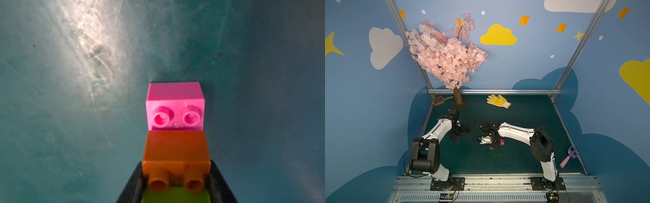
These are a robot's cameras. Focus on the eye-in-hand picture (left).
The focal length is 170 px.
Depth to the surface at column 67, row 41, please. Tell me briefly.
Close to 9.2 centimetres.
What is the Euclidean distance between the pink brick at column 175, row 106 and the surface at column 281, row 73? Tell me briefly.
7.1 centimetres or so.
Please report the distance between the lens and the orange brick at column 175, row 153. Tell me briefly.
Its depth is about 8.2 centimetres.
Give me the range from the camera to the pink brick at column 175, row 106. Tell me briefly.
The pink brick at column 175, row 106 sits about 9.0 centimetres away.
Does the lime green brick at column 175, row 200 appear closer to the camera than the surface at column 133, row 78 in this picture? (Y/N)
Y
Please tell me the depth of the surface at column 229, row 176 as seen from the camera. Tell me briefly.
That's 15.1 centimetres.
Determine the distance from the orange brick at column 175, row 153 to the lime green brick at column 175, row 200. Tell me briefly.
Straight line: 1.8 centimetres.
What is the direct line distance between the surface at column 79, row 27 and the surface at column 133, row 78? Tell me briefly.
Close to 3.8 centimetres.
